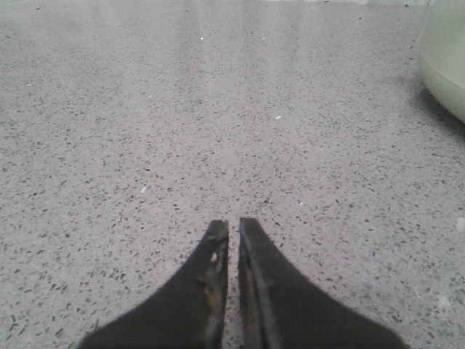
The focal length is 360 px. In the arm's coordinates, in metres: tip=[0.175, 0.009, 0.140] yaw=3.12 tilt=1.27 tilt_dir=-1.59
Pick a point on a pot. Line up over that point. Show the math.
Pot: pixel (445, 59)
Spot straight below the gripper: (229, 323)
Gap right in the picture ≈ 0.142 m
Gap up in the picture ≈ 0.159 m
Picture right, in the arm's axes = (cos(yaw), sin(yaw)) = (cos(3.12), sin(3.12)) = (-1.000, 0.022)
Picture up, in the arm's axes = (-sin(yaw), cos(yaw)) = (-0.022, -1.000)
Move = gap right * picture right + gap up * picture up = 0.142 * (-1.000, 0.022) + 0.159 * (-0.022, -1.000) = (-0.145, -0.156) m
Goal = tip + move = (0.175, 0.009) + (-0.145, -0.156) = (0.030, -0.147) m
Length of the move = sqrt((-0.145)^2 + (-0.156)^2) = 0.213 m
Lined up to begin with (within 0.02 m)? 0.213 >= 0.02, so no
